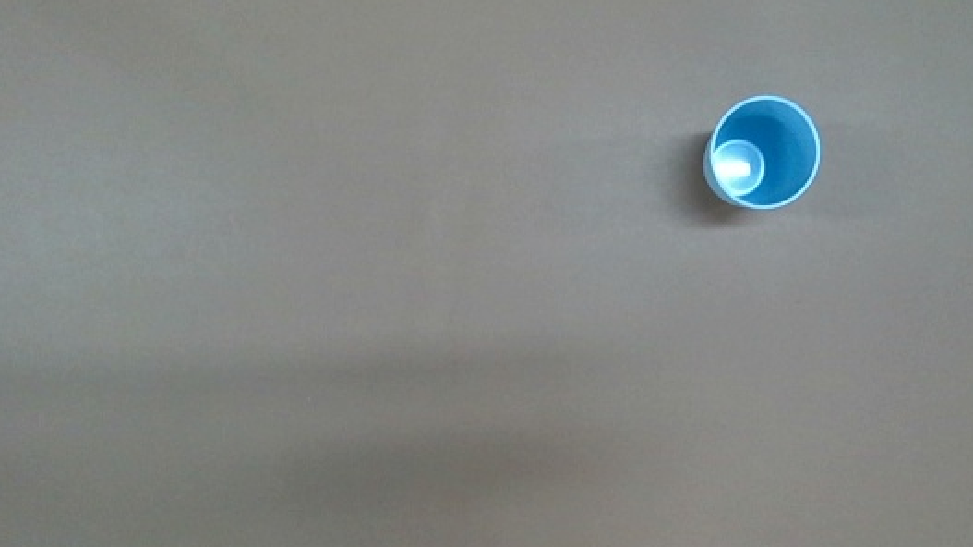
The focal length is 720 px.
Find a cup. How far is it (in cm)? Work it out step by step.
Location: (761, 161)
Opposite edges: (761, 97), (761, 207)
Span in the image = 207 - 97 = 110 px
True span: about 9.0 cm
Distance from the camera = focal length * true span / span in the image = 720 * 9.0 / 110 = 58.9 cm
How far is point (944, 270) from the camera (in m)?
0.62
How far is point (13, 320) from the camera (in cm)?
64.1
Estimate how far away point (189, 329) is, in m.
0.64
